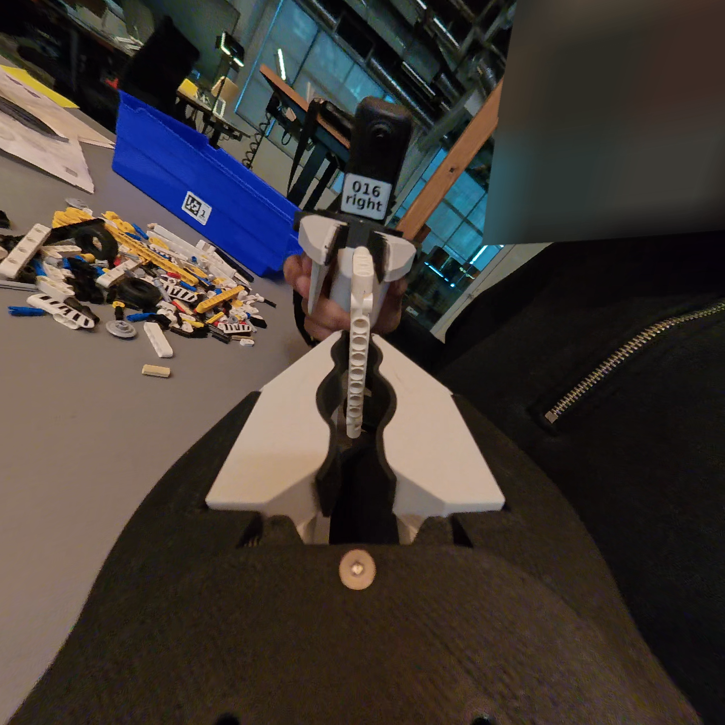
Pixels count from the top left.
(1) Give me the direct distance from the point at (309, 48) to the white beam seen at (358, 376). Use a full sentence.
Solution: distance from the point at (309, 48) to the white beam seen at (358, 376) is roughly 715.2 centimetres
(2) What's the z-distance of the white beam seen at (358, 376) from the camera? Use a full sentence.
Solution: The camera sees the white beam seen at (358, 376) at a depth of 12.8 centimetres.
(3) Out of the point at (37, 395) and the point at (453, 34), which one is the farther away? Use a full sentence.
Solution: Ranking the point at (37, 395) and the point at (453, 34) by depth, the farther comes out as the point at (453, 34).
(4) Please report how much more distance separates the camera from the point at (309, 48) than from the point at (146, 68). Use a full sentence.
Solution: How much farther the point at (309, 48) is than the point at (146, 68) from the camera: 328.4 centimetres.
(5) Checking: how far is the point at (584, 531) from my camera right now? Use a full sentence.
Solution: The distance from the camera to the point at (584, 531) comes out to 6.0 centimetres.
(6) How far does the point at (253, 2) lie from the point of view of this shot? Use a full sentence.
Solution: Along the camera's viewing axis, the point at (253, 2) is 466.5 centimetres out.
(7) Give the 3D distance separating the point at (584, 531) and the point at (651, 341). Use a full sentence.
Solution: The distance from the point at (584, 531) to the point at (651, 341) is 17.1 centimetres.
